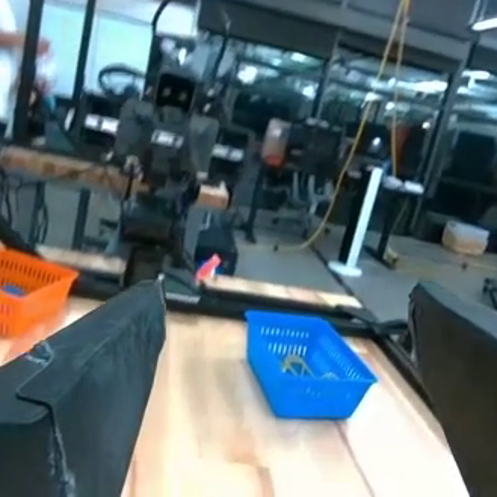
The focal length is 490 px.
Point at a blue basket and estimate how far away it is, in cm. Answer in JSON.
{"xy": [316, 392], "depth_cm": 50.5}
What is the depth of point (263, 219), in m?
4.616
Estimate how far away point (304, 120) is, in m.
4.300
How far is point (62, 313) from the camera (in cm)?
62.8
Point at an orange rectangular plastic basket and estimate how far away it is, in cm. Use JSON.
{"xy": [3, 307], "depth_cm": 52.9}
